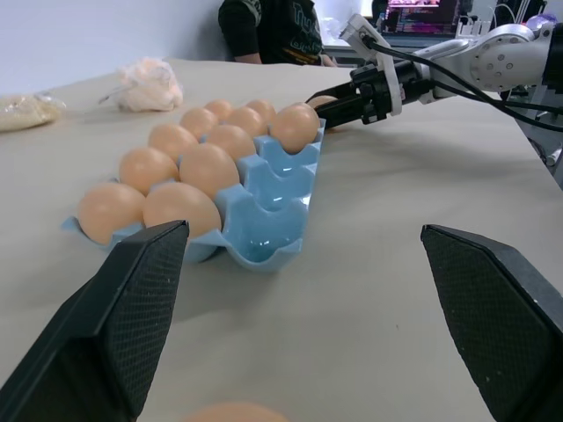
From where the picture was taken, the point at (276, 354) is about 0.158 m away.
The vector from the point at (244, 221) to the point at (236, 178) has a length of 0.039 m.
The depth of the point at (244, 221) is 0.210 m.
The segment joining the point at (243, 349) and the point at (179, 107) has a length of 0.468 m.
